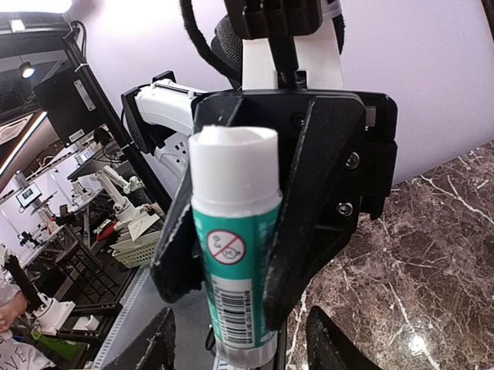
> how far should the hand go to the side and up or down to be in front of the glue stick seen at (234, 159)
0.2 cm left and 6.8 cm up
